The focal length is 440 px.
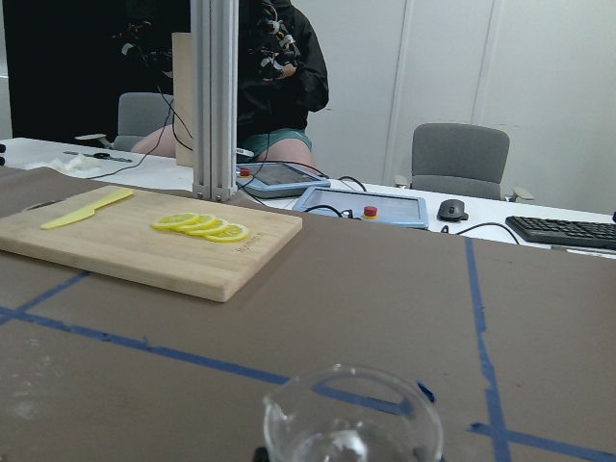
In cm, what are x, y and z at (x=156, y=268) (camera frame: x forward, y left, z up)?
(45.2, 15.5, -3.9)

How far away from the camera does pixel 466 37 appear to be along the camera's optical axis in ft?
7.430

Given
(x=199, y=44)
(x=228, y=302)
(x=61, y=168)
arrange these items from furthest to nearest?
1. (x=61, y=168)
2. (x=199, y=44)
3. (x=228, y=302)

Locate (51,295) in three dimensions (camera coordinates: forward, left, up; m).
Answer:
(0.419, 0.243, -0.062)

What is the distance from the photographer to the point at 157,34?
142.4 centimetres

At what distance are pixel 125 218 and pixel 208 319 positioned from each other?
0.252 meters

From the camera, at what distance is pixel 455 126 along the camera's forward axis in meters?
2.087

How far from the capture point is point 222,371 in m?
0.336

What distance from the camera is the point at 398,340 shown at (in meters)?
0.391

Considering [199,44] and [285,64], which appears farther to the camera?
[285,64]

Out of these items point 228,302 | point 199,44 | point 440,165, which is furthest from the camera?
point 440,165

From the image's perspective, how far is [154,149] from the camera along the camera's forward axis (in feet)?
5.222

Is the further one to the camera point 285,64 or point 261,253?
point 285,64

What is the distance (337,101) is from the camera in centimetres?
252.6

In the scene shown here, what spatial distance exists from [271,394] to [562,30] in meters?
2.486

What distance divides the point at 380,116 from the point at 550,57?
2.878 ft

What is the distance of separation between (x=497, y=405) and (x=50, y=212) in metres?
0.559

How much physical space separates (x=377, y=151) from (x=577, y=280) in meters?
2.083

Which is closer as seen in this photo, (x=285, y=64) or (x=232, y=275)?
(x=232, y=275)

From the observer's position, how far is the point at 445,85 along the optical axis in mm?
2363

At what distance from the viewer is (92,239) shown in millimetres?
509

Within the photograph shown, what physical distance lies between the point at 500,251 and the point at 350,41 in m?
2.082

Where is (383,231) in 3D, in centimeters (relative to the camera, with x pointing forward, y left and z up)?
(65.8, -11.0, -0.3)
